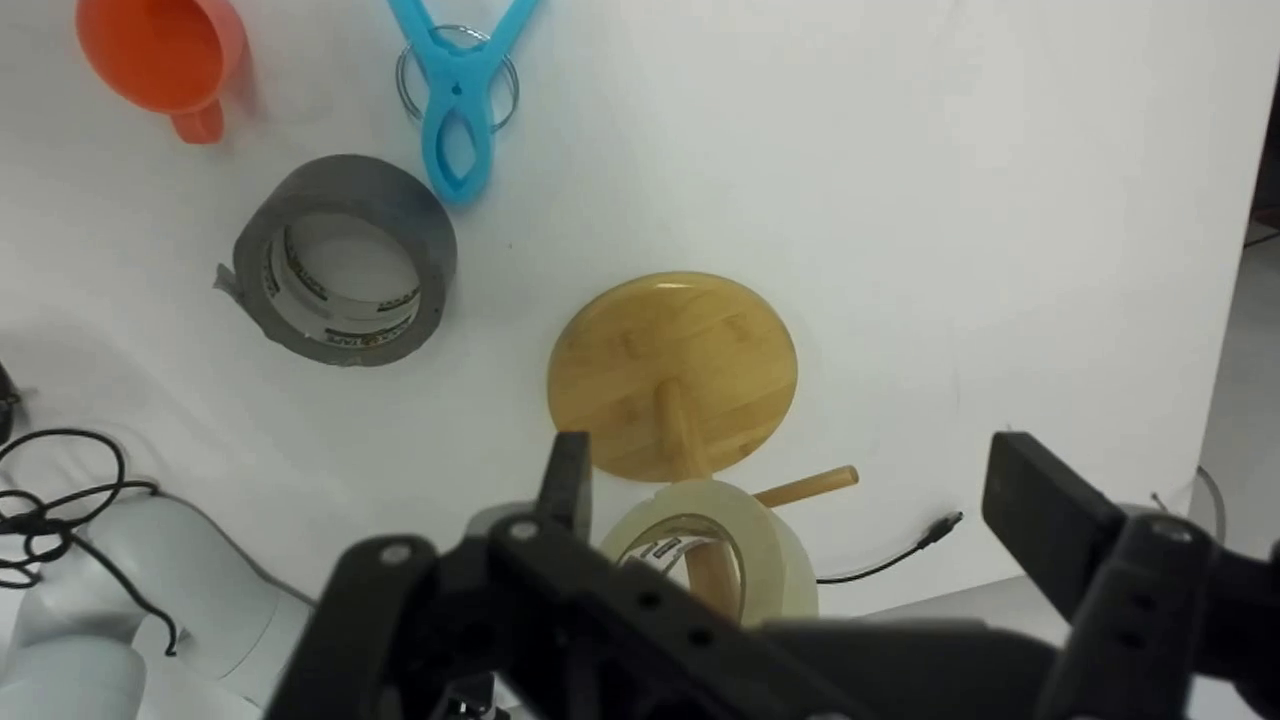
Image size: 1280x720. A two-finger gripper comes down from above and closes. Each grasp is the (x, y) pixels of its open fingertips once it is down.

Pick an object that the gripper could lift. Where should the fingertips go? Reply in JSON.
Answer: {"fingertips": [[235, 200], [309, 236]]}

